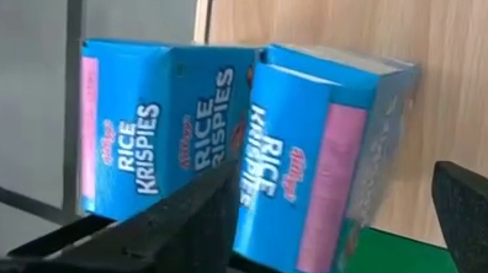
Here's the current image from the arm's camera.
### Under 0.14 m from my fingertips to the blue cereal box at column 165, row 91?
Yes.

